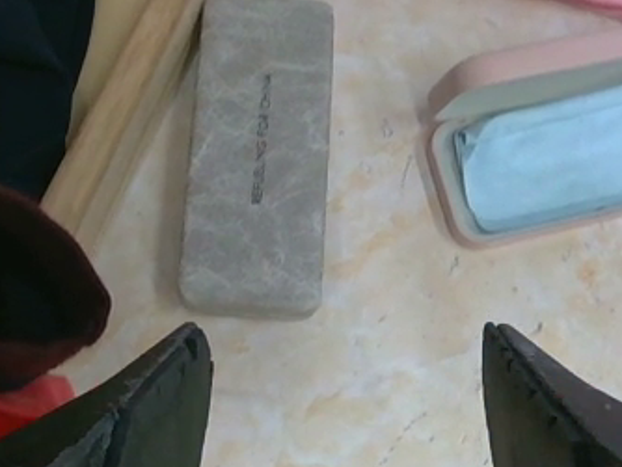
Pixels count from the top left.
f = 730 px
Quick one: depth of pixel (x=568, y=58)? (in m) 0.31
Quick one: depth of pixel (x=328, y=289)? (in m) 0.37
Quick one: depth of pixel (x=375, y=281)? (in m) 0.37
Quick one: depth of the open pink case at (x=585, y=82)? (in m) 0.35
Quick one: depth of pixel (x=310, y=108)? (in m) 0.35
